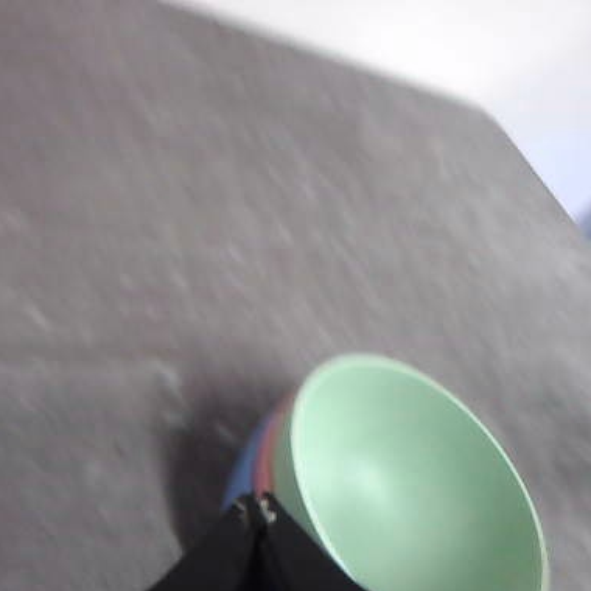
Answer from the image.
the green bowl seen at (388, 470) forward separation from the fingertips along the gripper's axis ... 0.251 m
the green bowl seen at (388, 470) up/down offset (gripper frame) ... down by 0.125 m
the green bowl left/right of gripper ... right
